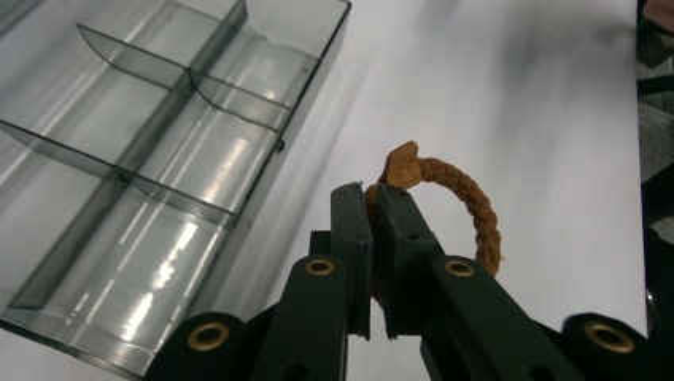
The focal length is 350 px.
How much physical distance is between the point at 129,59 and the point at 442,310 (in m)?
0.190

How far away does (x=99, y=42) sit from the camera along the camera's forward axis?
0.170 meters

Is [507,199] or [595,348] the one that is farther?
[507,199]

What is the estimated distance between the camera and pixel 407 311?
0.252 feet

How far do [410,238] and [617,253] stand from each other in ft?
0.602

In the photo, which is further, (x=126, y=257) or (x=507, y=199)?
(x=507, y=199)

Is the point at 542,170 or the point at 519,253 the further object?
the point at 542,170

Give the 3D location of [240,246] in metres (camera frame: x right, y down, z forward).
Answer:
(-0.044, 0.027, 0.160)

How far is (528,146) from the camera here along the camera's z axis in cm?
21.0

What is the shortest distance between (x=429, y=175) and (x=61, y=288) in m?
0.154

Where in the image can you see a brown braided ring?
(468,207)

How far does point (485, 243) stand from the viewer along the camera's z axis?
0.091 m

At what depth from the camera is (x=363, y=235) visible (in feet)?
0.256

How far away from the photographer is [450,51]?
232 millimetres

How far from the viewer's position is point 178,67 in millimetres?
166

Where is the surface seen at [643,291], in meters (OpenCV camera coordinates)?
(0.166, 0.055, 0.184)

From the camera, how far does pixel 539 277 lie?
7.01 inches

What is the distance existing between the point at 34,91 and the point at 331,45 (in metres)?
0.140
